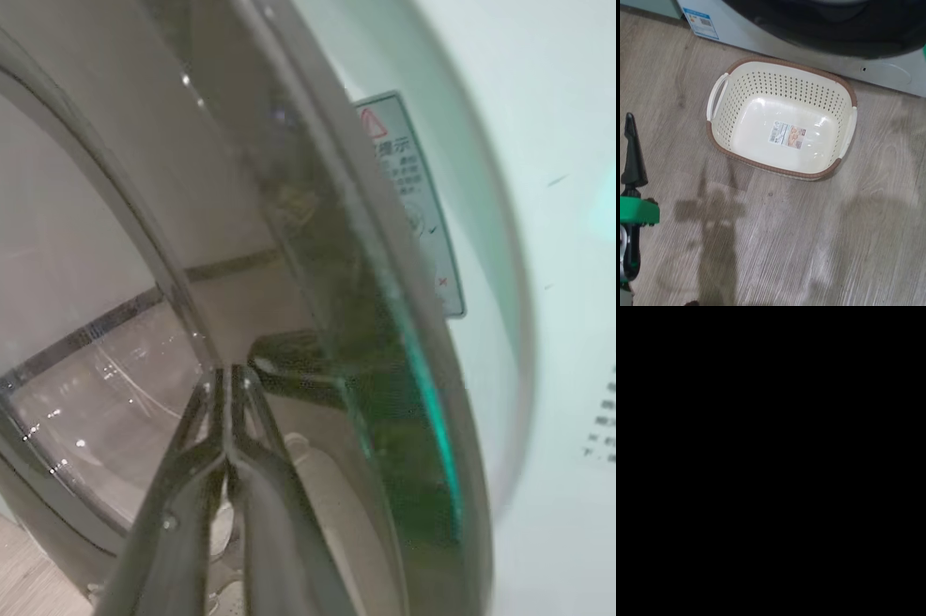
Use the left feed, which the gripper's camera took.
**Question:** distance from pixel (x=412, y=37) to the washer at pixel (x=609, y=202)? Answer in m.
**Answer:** 0.064 m

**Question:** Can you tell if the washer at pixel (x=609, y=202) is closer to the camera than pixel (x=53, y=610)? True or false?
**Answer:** true

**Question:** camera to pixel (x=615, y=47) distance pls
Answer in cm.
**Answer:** 10.9 cm

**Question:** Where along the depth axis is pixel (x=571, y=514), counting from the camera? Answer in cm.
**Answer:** 17.5 cm

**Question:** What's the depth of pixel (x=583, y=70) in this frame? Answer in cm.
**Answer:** 11.3 cm

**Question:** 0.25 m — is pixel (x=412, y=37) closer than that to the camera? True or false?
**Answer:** true

